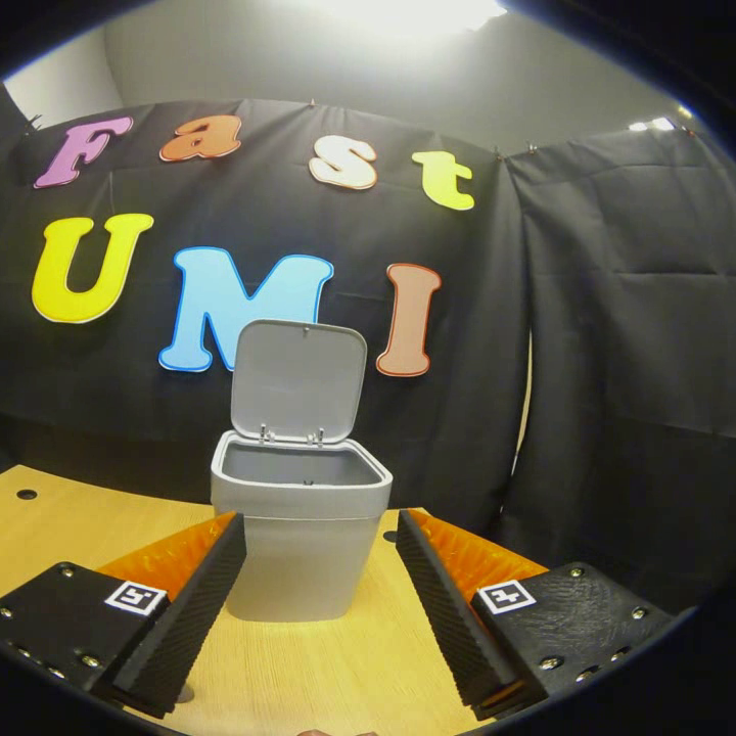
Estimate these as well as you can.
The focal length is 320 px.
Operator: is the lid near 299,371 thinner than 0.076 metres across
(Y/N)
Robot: N
